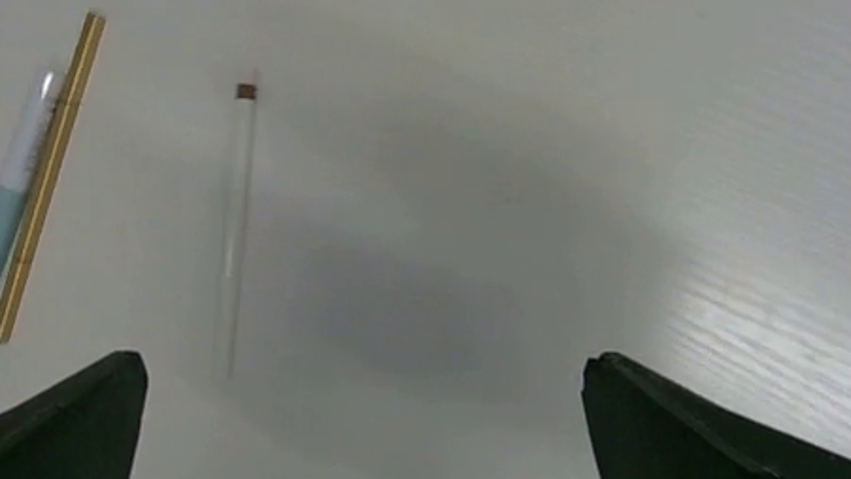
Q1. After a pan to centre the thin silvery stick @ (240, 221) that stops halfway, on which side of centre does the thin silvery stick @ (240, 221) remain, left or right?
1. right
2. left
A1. 2

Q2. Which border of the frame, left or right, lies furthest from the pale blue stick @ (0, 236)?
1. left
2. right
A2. 2

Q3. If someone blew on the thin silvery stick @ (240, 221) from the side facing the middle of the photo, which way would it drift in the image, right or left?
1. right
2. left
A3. 2

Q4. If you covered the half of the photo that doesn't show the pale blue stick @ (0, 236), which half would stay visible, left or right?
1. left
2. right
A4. 1

